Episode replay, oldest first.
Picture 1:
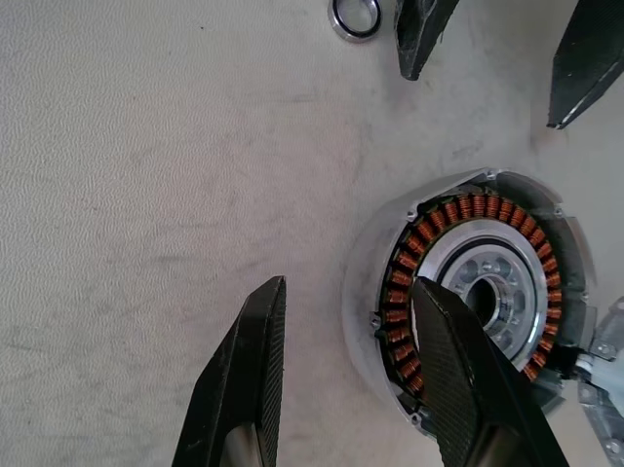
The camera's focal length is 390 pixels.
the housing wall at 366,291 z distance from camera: 12 cm
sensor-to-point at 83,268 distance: 11 cm
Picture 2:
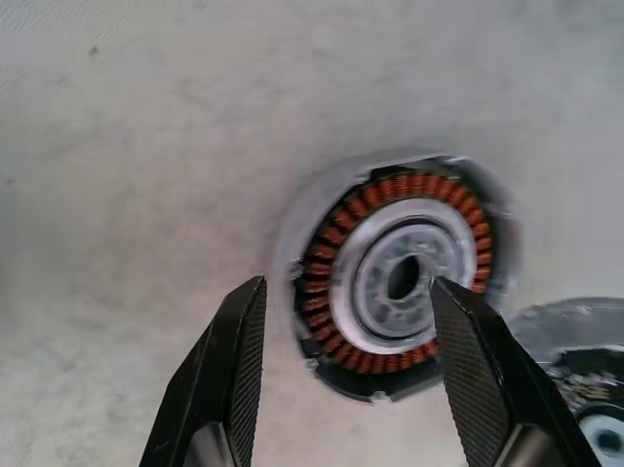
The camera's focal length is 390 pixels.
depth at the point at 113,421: 13 cm
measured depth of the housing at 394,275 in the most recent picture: 13 cm
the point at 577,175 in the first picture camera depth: 18 cm
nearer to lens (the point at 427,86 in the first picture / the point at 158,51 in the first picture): The point at 158,51 in the first picture
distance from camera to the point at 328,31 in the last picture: 12 cm
